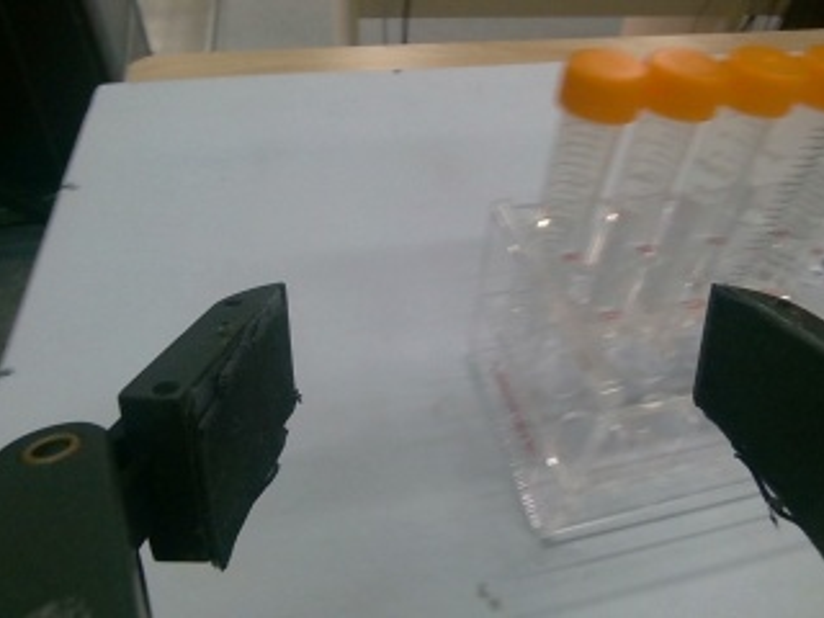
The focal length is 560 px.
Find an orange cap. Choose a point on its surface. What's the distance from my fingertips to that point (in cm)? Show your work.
Where the fingertips would meet: pixel (486, 318), depth ≈ 11.2 cm
Orange cap: pixel (603, 96), depth ≈ 13.0 cm
Ahead = object depth - fingertip depth = 13.0 - 11.2 = 1.8 cm
Right of the fingertips ≈ 2.9 cm
Down from the fingertips ≈ -5.2 cm
Distance = √(ahead² + right² + down²) = √(1.8² + 2.9² + (-5.2)²) = 6.2 cm
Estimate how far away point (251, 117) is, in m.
0.351
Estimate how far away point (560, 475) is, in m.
0.177
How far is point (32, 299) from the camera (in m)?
0.230
